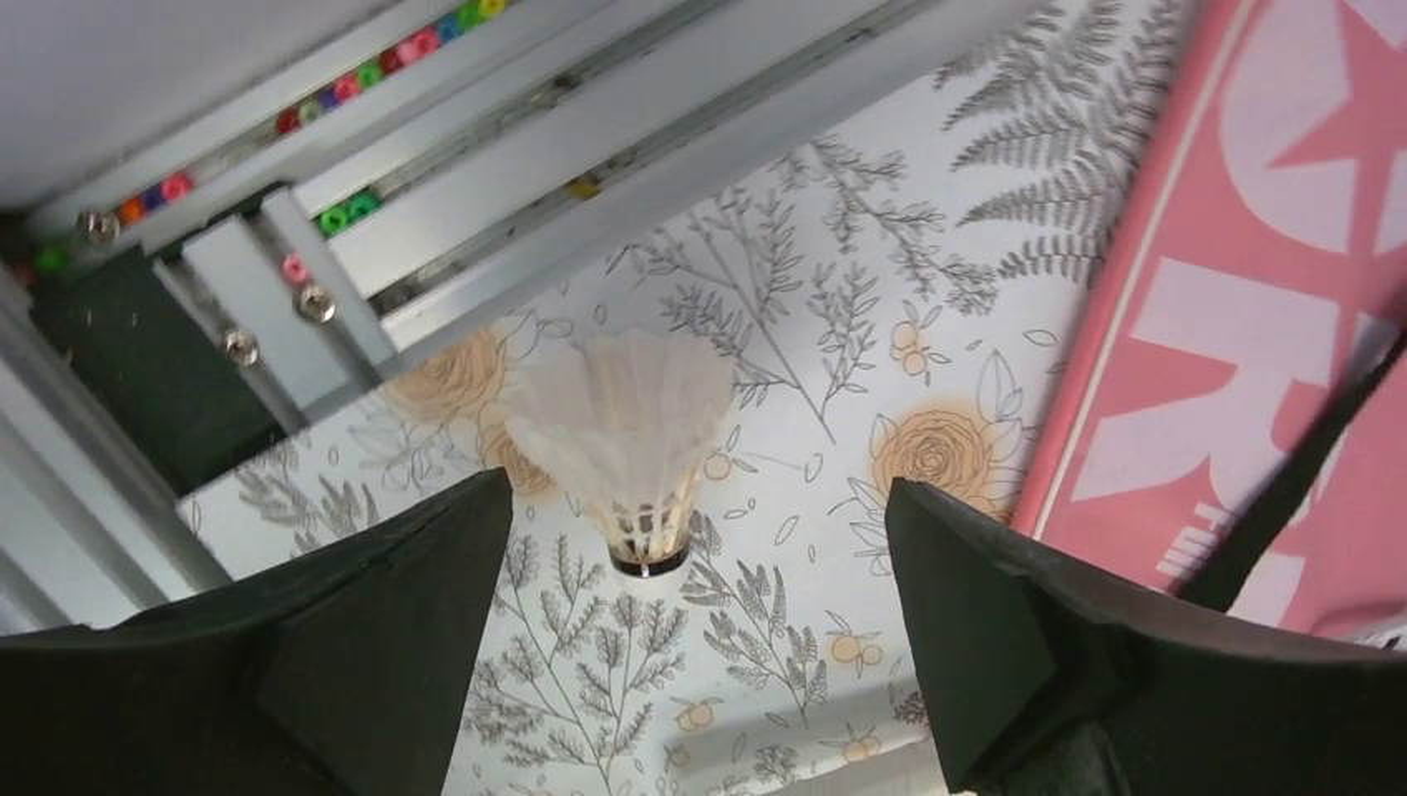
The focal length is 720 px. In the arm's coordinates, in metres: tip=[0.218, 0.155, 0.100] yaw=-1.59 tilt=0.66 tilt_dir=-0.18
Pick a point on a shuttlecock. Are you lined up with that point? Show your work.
Shuttlecock: pixel (618, 405)
Going straight down, the gripper lands at: (679, 443)
Gap right in the image ≈ -0.016 m
Gap up in the image ≈ 0.001 m
Image right, in the arm's axes = (cos(yaw), sin(yaw)) = (cos(-1.59), sin(-1.59)) = (-0.019, -1.000)
Image up, in the arm's axes = (-sin(yaw), cos(yaw)) = (1.000, -0.019)
Move = gap right · image right + gap up · image up = -0.016 · (-0.019, -1.000) + 0.001 · (1.000, -0.019) = (0.001, 0.016) m
Goal = tip + move = (0.218, 0.155) + (0.001, 0.016) = (0.219, 0.171) m
Distance to move = √(0.001² + 0.016²) = 0.016 m
Lined up (within 0.02 m)? 0.016 < 0.02, so yes
